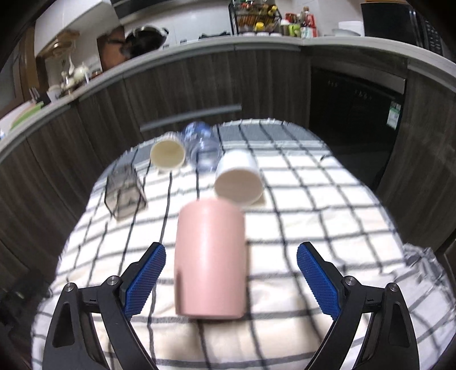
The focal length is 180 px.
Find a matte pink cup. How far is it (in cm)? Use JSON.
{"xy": [211, 251], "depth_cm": 13.6}
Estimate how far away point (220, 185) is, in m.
0.236
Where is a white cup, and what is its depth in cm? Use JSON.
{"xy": [238, 178], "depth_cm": 22.9}
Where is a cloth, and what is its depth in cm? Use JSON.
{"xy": [312, 199], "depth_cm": 24.9}
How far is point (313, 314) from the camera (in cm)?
13.2
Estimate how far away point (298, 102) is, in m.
0.863
